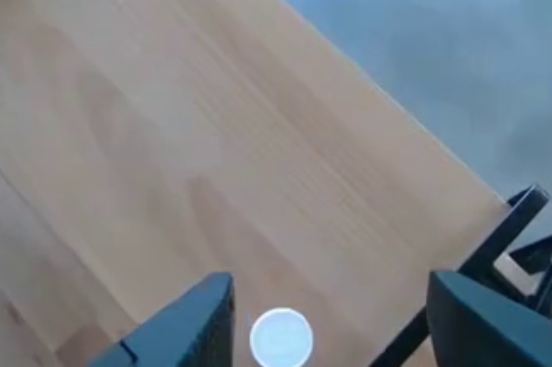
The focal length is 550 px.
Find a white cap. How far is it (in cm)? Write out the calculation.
Pixel: (282, 338)
Endpoints: (250, 341), (311, 341)
Apparent span = 311 - 250 = 61 px
True span ≈ 2.5 cm
Distance from the camera = focal length * true span / apparent span = 550 * 2.5 / 61 = 22.5 cm
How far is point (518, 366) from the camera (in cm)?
7.3
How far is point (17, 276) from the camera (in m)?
0.427
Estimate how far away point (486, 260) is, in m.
0.289
